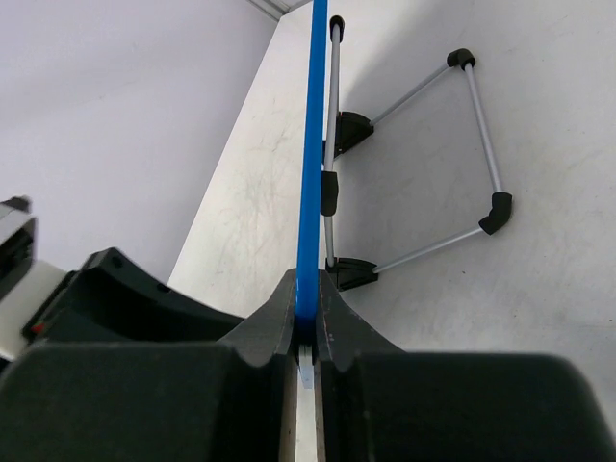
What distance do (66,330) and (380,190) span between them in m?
0.24

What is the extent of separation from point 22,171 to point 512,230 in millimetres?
797

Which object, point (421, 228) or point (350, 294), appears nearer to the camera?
point (421, 228)

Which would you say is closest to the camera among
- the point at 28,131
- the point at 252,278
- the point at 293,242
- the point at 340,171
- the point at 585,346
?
the point at 585,346

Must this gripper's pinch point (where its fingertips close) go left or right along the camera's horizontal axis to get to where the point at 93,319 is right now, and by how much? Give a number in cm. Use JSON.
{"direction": "left", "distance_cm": 11.4}

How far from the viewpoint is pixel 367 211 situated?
0.33m

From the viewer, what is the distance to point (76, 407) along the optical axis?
1.20 inches

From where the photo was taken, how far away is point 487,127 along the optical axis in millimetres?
249

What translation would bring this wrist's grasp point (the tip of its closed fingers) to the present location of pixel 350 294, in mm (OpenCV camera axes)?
(36, 31, 164)

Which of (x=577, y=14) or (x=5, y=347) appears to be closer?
(x=5, y=347)

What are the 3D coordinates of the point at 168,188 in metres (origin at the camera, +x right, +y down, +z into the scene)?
(-0.298, -0.102, 0.797)

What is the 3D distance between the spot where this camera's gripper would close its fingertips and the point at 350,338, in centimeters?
6.8

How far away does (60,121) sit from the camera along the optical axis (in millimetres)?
678

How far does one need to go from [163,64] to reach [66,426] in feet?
2.67

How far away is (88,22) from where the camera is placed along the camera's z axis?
2.129ft

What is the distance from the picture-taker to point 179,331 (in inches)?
9.39

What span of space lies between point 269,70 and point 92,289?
0.58 metres

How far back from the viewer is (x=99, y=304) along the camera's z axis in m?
0.21

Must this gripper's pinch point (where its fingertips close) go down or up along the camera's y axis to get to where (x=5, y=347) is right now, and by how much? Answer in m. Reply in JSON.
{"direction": "down", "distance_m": 0.036}

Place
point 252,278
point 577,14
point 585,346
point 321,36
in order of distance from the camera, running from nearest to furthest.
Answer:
point 321,36 → point 585,346 → point 577,14 → point 252,278

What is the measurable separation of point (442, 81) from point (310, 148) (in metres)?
0.23

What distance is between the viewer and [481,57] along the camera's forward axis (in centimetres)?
27.2

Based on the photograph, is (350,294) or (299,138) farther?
(299,138)

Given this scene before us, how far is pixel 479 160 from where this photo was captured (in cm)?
24.6

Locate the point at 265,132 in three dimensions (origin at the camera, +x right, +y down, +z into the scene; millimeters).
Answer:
(-70, -166, 601)

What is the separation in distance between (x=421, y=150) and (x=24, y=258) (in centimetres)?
27.0

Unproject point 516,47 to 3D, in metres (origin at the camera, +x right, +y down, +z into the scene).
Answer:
(0.139, -0.127, 0.249)
